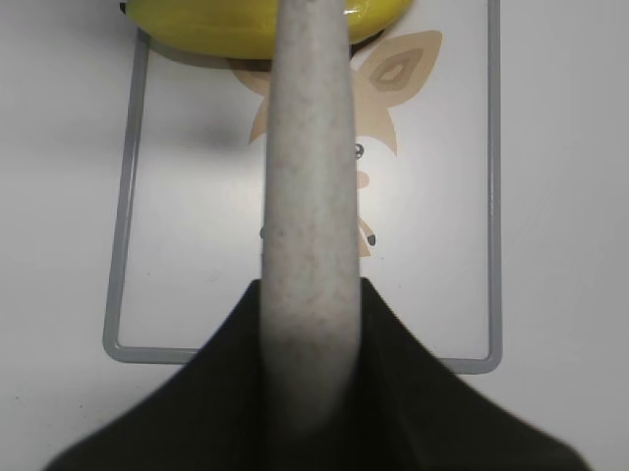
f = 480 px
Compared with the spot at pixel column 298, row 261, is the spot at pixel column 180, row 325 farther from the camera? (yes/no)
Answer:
Yes
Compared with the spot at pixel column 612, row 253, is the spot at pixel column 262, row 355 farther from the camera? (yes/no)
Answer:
No
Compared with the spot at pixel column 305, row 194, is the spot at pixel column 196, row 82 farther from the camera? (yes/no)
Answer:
Yes
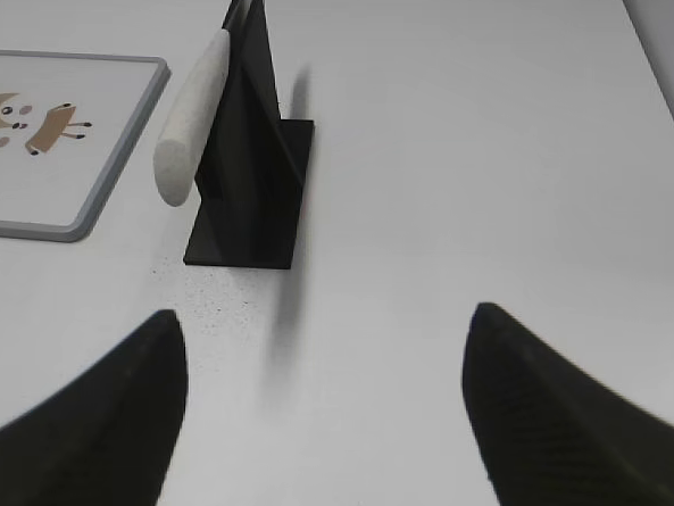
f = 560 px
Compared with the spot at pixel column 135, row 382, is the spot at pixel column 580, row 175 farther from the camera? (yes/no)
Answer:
Yes
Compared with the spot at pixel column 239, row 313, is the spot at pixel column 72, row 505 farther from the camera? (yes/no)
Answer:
No
